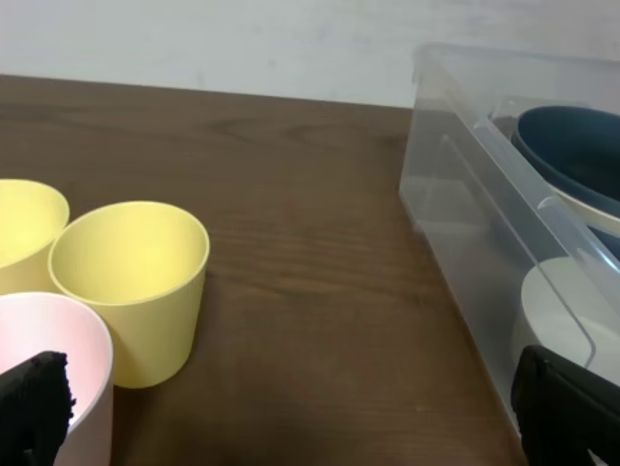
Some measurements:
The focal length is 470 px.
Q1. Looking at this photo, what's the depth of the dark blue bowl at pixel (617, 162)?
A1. ~406 millimetres.

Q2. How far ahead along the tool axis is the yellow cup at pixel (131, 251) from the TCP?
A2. ~164 millimetres.

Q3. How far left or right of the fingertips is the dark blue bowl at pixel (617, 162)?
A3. 295 millimetres to the right.

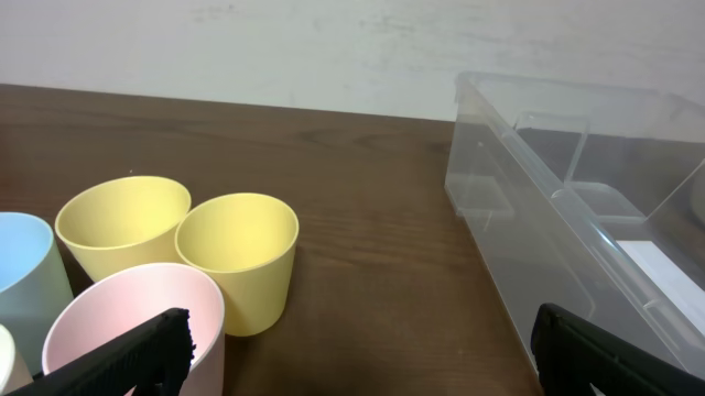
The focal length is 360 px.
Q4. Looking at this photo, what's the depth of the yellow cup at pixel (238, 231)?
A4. ~274 millimetres.

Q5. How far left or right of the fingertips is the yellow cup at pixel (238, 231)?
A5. 89 millimetres to the left.

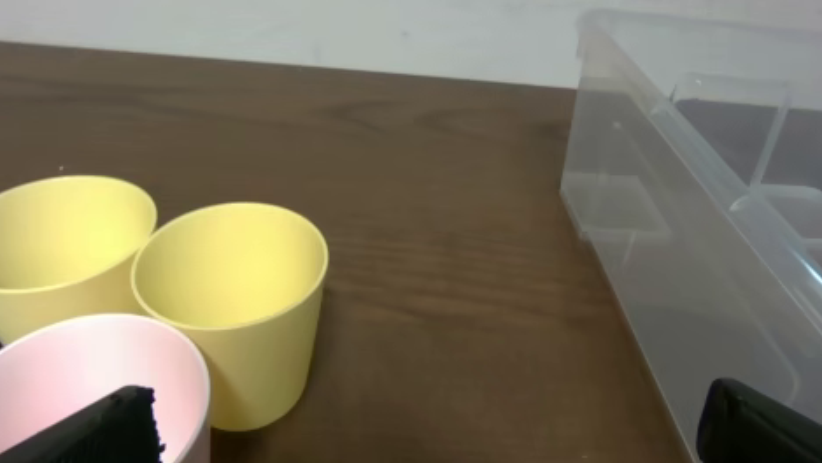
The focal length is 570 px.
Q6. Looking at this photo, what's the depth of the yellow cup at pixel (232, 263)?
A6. ~274 millimetres.

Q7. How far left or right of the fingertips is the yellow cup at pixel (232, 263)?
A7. 89 millimetres to the left.

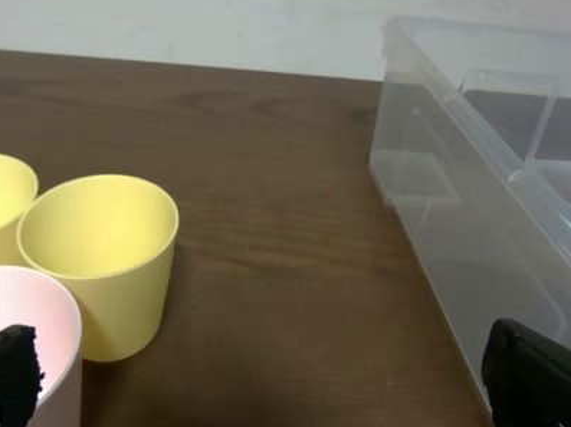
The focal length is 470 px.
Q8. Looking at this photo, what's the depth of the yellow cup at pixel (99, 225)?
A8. ~274 millimetres.

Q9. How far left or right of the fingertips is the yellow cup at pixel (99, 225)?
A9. 89 millimetres to the left.

